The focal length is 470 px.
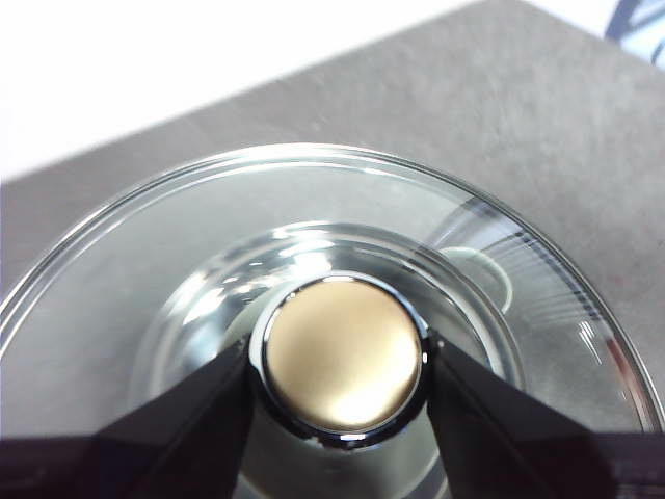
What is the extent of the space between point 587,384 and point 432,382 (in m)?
0.40

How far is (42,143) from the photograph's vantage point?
0.56 m

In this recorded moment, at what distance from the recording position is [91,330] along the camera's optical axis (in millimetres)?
432

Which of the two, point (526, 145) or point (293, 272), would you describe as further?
point (526, 145)

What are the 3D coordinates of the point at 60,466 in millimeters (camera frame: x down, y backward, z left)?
(24, -53, 31)

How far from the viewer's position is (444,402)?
0.11m

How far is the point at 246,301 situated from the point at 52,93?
489 millimetres

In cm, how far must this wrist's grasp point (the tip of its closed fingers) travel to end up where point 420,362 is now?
2.8

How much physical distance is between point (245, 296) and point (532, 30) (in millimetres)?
907

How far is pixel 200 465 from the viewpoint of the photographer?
0.283ft

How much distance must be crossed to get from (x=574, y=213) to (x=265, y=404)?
1.885ft

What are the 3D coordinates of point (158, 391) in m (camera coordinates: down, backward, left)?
(0.052, -0.175, 0.067)

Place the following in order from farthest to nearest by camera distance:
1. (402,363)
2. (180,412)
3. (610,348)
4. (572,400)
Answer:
(572,400), (610,348), (402,363), (180,412)

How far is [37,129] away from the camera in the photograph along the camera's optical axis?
0.55 m

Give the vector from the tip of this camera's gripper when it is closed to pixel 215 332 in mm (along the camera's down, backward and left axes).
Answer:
(5, -49, 48)

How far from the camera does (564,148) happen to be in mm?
666

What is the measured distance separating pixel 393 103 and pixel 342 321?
2.186 ft

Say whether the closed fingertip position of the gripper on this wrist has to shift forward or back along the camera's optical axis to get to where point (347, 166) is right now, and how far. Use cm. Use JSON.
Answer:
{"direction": "forward", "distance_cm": 7.3}

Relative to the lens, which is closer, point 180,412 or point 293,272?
point 180,412

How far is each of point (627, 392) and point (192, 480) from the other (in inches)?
5.80

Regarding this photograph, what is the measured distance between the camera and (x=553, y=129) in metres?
0.69

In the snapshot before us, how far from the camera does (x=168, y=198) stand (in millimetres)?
193

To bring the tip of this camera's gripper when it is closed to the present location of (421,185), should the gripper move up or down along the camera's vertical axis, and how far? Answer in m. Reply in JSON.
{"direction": "up", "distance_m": 0.055}

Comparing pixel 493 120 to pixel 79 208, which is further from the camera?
pixel 493 120

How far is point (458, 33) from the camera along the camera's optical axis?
0.87m

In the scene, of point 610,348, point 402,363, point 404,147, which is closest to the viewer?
point 402,363

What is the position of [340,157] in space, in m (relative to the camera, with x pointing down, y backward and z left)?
(-0.040, -0.206, 0.000)
